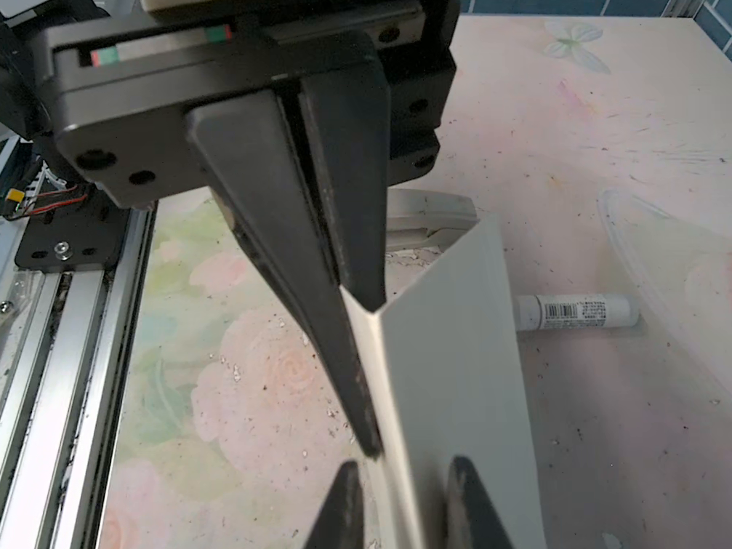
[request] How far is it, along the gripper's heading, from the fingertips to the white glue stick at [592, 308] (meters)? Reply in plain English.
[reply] The gripper's remaining advance to be level with the white glue stick at [592, 308] is 0.244 m.
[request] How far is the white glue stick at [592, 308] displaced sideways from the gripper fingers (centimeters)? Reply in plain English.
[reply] The sideways correction needed to align the end effector with the white glue stick at [592, 308] is 15.4 cm to the right.
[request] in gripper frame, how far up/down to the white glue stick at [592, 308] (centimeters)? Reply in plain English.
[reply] The TCP, moving up or down in the gripper's own frame to center on the white glue stick at [592, 308], needs to go 15.2 cm down.
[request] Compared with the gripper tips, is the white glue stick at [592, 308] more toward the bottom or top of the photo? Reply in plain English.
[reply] The white glue stick at [592, 308] is nearer the top of the photo than the gripper tips.
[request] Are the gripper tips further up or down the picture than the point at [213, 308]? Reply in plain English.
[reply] The gripper tips are further down in the picture.
